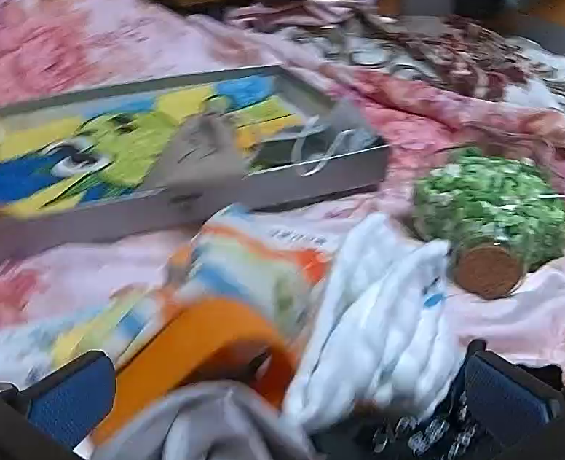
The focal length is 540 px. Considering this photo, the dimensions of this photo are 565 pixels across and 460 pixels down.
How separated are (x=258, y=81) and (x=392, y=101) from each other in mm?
161

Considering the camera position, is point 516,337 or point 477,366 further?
point 516,337

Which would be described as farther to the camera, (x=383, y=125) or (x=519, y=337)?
(x=383, y=125)

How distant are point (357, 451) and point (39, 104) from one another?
19.91 inches

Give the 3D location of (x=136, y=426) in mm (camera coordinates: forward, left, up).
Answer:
(185, 53, -71)

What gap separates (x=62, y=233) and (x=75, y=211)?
20 mm

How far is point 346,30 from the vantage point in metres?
0.702

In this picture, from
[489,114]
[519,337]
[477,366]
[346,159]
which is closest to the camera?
[477,366]

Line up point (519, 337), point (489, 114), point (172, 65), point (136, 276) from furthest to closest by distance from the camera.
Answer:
point (172, 65), point (489, 114), point (136, 276), point (519, 337)

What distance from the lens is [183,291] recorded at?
0.760 feet

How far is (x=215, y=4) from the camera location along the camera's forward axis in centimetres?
75.6

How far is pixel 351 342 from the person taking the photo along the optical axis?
214 mm

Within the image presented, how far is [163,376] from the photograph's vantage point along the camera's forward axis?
202 millimetres

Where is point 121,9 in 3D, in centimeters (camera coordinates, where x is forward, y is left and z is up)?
(71.8, 23.3, 31.6)

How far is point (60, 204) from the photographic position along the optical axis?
0.425m

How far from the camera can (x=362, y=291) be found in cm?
23.2

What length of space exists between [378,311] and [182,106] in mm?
432

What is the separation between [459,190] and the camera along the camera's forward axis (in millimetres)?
404

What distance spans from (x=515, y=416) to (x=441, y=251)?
5.88 inches

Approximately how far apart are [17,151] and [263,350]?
0.405 metres

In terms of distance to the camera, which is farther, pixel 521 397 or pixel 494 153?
pixel 494 153

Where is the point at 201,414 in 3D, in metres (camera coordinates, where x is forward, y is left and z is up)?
(0.193, 0.030, -0.068)

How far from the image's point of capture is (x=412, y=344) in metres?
0.233
